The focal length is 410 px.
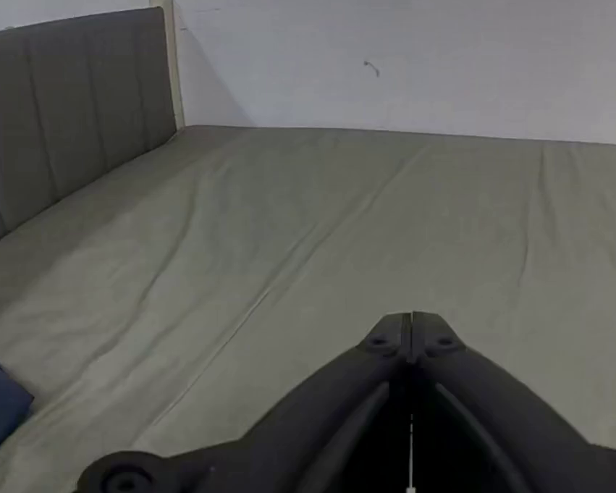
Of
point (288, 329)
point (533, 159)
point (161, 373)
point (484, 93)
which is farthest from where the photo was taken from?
point (484, 93)

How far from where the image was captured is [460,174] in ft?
2.439

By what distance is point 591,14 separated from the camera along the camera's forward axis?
685mm

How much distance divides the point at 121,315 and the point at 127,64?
2.274 feet

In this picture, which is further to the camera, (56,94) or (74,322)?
(56,94)

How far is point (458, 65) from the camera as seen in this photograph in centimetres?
86.9

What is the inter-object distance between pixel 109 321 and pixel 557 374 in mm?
496

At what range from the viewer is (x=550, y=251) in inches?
19.84

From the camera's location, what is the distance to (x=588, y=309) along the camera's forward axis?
40.2cm

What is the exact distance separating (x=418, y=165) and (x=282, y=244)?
0.368m

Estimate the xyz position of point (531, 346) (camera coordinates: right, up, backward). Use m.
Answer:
(0.222, -0.114, -0.380)

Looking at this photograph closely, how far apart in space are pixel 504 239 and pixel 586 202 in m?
0.216

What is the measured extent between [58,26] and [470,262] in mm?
893

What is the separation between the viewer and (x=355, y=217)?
2.135ft

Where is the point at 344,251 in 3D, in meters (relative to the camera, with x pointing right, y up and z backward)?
(0.050, -0.007, -0.571)

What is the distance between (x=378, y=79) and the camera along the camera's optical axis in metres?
0.954

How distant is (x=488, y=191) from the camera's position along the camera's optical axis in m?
0.678

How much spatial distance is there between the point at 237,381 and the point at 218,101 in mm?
932

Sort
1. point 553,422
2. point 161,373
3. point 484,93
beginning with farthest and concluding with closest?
1. point 484,93
2. point 161,373
3. point 553,422

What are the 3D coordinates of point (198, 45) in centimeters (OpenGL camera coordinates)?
(-33.6, 54.3, -106.2)

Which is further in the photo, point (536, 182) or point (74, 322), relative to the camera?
point (536, 182)

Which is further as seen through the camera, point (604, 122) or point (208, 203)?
point (604, 122)

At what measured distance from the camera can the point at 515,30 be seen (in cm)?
77.6
